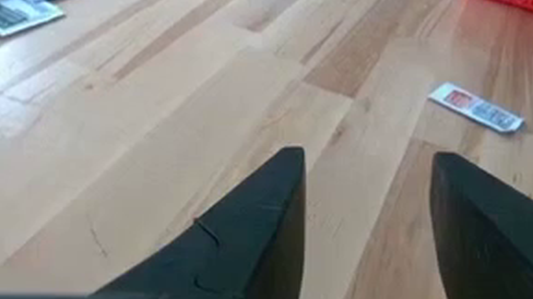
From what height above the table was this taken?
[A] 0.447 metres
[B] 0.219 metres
B
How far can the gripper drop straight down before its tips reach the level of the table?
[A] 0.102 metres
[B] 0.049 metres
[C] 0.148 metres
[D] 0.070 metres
C
